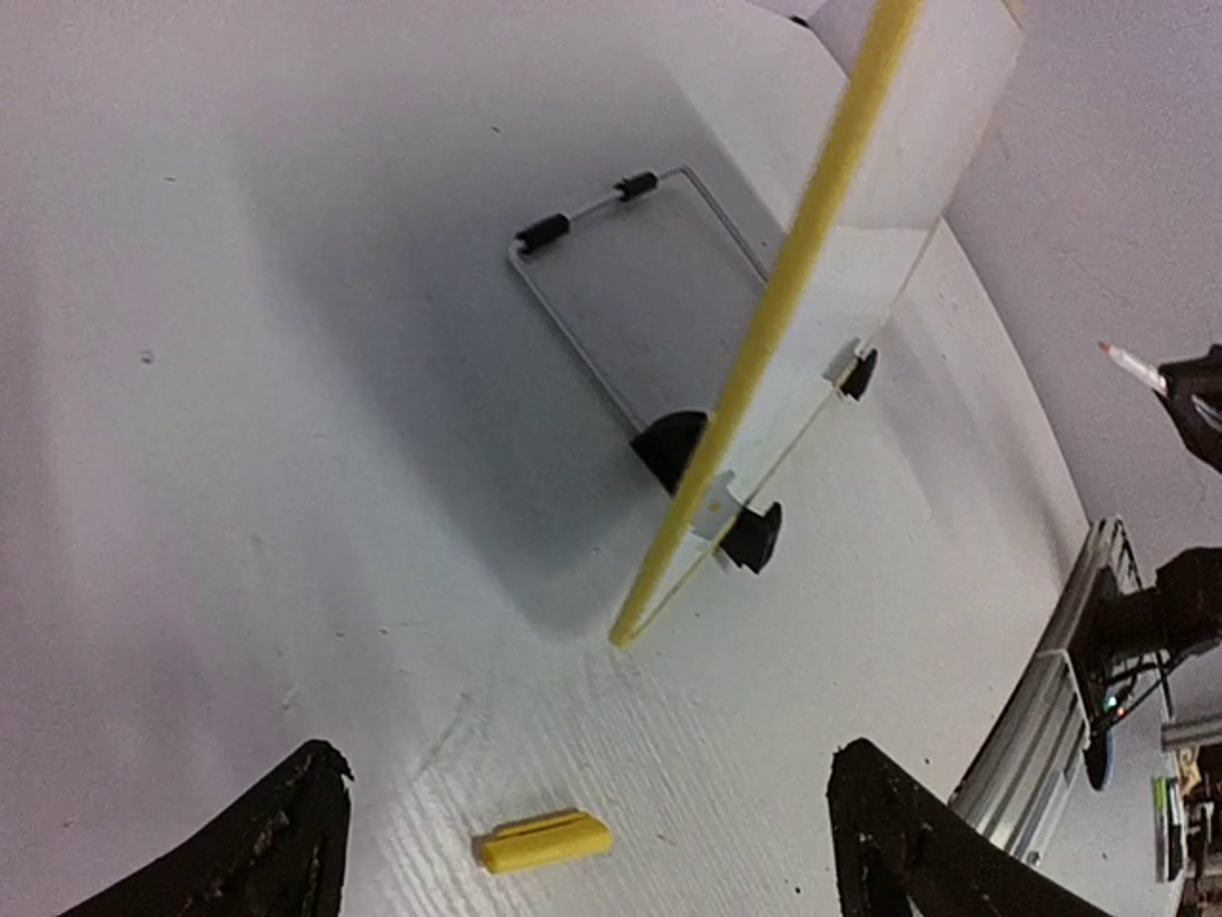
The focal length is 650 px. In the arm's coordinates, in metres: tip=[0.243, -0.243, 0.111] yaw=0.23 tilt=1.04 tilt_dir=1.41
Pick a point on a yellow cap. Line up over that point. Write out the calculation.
Yellow cap: at (562, 835)
Going straight down, the gripper lands at: (401, 760)
Gap right in the image: about 0.052 m
Gap up in the image: about -0.023 m
Image right, in the arm's axes = (cos(yaw), sin(yaw)) = (cos(0.23), sin(0.23)) = (0.974, 0.228)
Image up, in the arm's axes = (-sin(yaw), cos(yaw)) = (-0.228, 0.974)
Move = gap right * image right + gap up * image up = 0.052 * (0.974, 0.228) + (-0.023) * (-0.228, 0.974) = (0.056, -0.011) m
Goal = tip + move = (0.243, -0.243) + (0.056, -0.011) = (0.299, -0.254) m
Length of the move = sqrt(0.056^2 + (-0.011)^2) = 0.057 m
Already lined up (within 0.02 m)? 0.057 >= 0.02, so no
